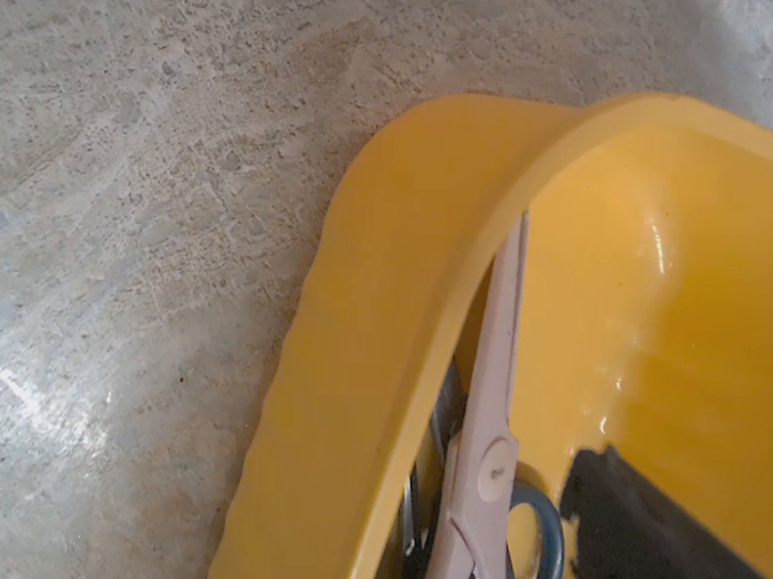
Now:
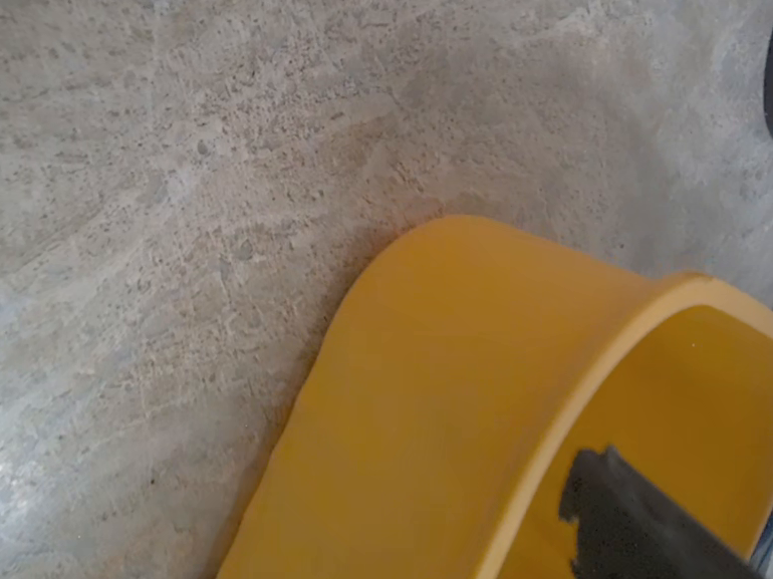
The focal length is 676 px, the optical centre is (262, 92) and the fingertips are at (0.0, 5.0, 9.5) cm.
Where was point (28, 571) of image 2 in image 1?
[77, 456]
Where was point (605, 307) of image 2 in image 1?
[538, 137]
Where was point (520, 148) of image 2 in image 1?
[534, 37]
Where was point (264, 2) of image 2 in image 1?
out of view
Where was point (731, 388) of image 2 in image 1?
out of view
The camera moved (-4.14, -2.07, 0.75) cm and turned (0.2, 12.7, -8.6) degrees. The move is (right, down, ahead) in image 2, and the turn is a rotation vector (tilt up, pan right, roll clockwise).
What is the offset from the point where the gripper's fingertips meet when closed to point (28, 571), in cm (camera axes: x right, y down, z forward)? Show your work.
Same point in image 1: (77, 456)
Lens distortion: small
Corrected for the turn = (77, 456) rotated by (-0.2, -12.7, 8.6) degrees = (-158, 450)
Parallax in x = -158 - 28 = -186 px
Pixels from centre = -158 - 262 = -420 px
Depth = (focal length × move right - pixels from centre × move ahead) / parallax = (676 × (-4.14) - (-420) × 0.75) / (-186) = (-2798.64 - (-315)) / (-186) = -2483.64 / (-186) = 13.4 cm
Right of the camera ≈ -4.6 cm
Down from the camera ≈ 8.9 cm
From the fingertips = (right, down, depth) - fingertips = (-4.6, 8.9, 13.4) - (0.0, 5.0, 9.5) = (-4.6, 3.9, 3.9) cm
Between the fingers? no
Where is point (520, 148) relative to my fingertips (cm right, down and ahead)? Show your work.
Same point in image 1: (534, 37)
Lens distortion: small
Corrected for the turn = (534, 37) rotated by (-0.2, -12.7, 8.6) degrees = (377, 71)
Parallax in x = 377 - 520 = -143 px
Pixels from centre = 377 - 262 = 115 px
Depth = (focal length × move right - pixels from centre × move ahead) / parallax = (676 × (-4.14) - 115 × 0.75) / (-143) = (-2798.64 - 86.25) / (-143) = -2884.89 / (-143) = 20.2 cm
Right of the camera ≈ 7.7 cm
Down from the camera ≈ 1.5 cm
From the fingertips = (right, down, depth) - fingertips = (7.7, 1.5, 20.2) - (0.0, 5.0, 9.5) = (7.7, -3.5, 10.7) cm
Between the fingers? no
